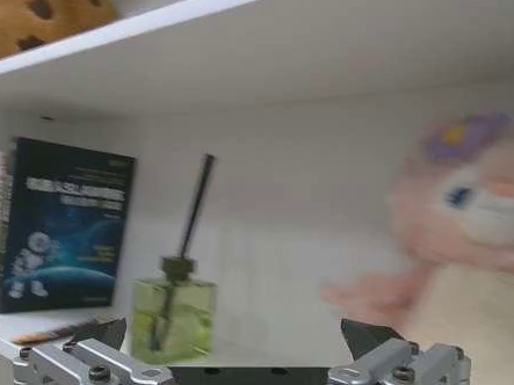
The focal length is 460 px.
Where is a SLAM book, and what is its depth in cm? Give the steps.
Position in the image: (64, 196)
Edge pixels: (45, 308), (72, 147)
Span in pixels = √((72 - 45)² + (308 - 147)²) = 163 px
True span ≈ 25.2 cm
Distance from the camera = focal length · true span / span in pixels = 460 · 25.2 / 163 = 71.1 cm
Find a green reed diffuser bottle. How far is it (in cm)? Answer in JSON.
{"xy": [175, 304], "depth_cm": 50.7}
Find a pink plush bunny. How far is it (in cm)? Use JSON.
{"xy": [492, 209], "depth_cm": 32.0}
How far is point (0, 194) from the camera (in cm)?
66.9
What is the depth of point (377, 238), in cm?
50.0
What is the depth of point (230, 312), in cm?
62.4
